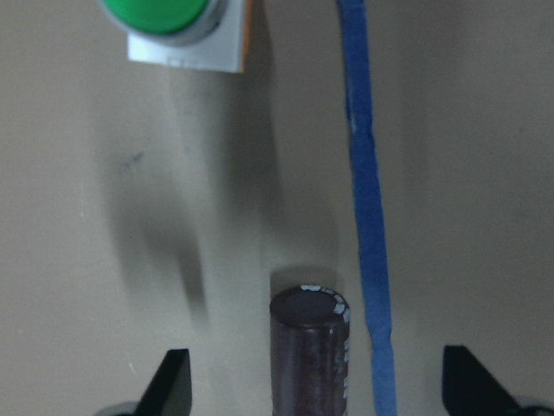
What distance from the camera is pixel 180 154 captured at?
0.513ft

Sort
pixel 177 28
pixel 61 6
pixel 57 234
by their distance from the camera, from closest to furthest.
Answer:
pixel 177 28
pixel 61 6
pixel 57 234

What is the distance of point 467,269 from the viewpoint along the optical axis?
166 millimetres

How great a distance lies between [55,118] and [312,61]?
96 mm

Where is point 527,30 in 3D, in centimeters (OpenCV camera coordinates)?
(8.6, -6.1, 14.0)

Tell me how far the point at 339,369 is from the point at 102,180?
0.11m

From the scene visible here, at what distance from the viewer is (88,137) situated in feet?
0.51

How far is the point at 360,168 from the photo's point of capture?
0.16 m

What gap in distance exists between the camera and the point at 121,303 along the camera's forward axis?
175mm

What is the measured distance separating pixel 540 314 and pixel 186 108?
16.5cm

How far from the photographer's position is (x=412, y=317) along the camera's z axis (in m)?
0.17

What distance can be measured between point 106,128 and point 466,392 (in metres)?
0.15

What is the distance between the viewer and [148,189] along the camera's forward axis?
0.16m

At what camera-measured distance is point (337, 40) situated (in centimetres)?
14.3

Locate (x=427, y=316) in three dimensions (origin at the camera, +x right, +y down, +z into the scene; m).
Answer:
(0.063, 0.045, 0.173)

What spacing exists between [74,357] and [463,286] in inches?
6.66

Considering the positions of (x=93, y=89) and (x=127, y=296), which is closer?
(x=93, y=89)

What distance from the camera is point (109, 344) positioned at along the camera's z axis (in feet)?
0.59

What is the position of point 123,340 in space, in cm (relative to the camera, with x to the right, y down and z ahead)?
(-6.6, 5.8, 18.1)

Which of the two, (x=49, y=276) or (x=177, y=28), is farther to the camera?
(x=49, y=276)

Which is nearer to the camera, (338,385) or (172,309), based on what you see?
(338,385)

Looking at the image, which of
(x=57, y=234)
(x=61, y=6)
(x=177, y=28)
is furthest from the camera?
(x=57, y=234)

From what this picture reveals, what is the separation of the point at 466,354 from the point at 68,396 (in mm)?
170
